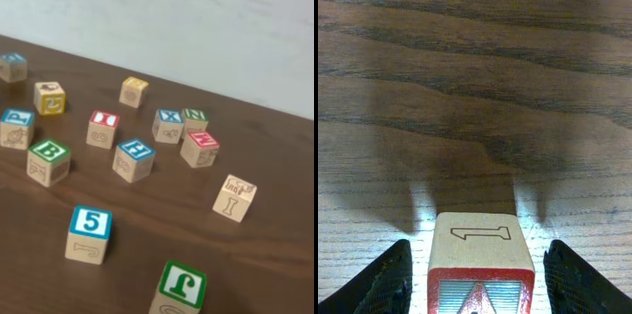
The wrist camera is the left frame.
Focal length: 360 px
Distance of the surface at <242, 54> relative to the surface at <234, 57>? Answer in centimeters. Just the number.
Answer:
1.3
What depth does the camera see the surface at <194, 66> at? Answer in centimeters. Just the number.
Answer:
58.8
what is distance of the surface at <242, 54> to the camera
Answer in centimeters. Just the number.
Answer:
56.6
